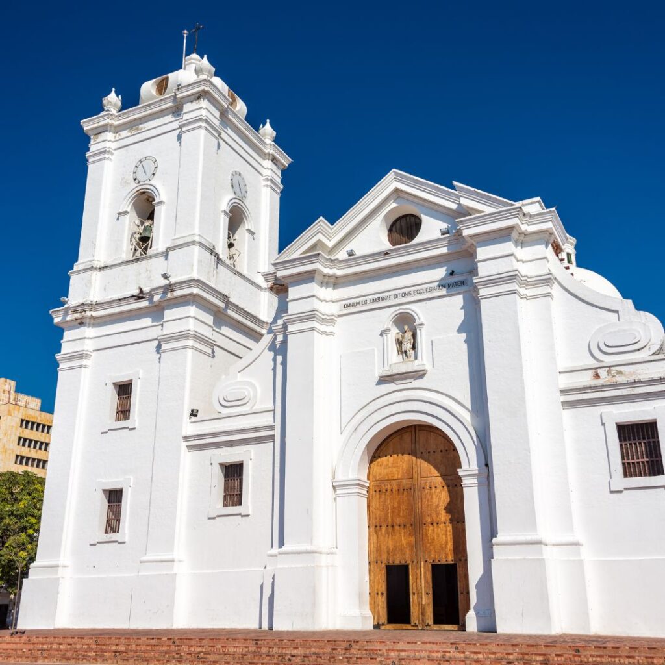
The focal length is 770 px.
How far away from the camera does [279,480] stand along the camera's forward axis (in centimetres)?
1728

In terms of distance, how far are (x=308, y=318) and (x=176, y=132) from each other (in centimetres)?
819

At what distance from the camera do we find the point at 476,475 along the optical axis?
50.2 ft

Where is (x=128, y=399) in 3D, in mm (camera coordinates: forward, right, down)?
(20359, -5376, 1758)

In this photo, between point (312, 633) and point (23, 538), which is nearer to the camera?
point (312, 633)

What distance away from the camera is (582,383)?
15.1 m

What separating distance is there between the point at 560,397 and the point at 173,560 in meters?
9.41

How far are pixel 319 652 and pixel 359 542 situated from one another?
3983 millimetres

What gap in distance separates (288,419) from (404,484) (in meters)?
2.96

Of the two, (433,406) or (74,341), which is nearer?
(433,406)

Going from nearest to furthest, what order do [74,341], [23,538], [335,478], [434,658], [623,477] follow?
[434,658] → [623,477] → [335,478] → [74,341] → [23,538]

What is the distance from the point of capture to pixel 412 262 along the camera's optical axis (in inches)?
696

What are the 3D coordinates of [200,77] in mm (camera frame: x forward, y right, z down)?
(22109, -3771, -7309)

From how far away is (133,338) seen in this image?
20.7 meters

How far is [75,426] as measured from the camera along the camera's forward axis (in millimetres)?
20281

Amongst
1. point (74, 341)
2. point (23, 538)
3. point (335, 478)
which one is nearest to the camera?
point (335, 478)

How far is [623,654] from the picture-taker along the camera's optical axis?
10.7 m

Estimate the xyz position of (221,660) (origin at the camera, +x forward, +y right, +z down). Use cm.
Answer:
(1287, -185, 548)

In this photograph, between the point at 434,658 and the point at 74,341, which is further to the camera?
the point at 74,341

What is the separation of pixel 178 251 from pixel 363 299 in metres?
5.67

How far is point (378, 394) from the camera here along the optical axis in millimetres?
17156

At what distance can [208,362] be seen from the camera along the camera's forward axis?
20125 millimetres

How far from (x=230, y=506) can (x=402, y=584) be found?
4.41m
